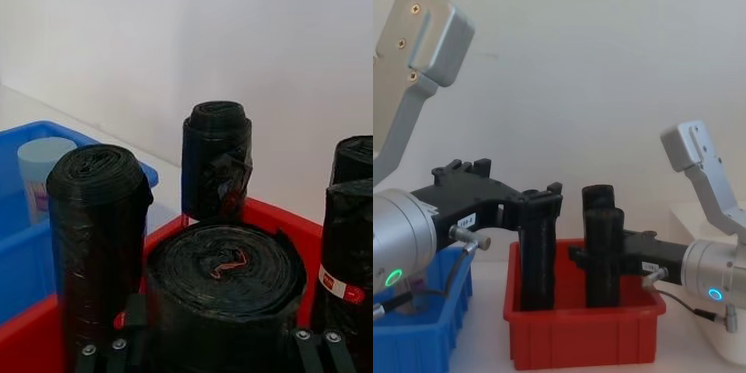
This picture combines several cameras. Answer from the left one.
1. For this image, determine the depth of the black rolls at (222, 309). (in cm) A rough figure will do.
approximately 11cm
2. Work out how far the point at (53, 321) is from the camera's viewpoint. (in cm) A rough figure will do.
approximately 24cm
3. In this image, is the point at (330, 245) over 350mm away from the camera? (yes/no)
no
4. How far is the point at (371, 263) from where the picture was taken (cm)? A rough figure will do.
approximately 21cm
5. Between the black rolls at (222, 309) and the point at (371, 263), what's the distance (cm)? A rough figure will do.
approximately 12cm
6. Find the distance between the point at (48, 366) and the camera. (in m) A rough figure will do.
approximately 0.24m
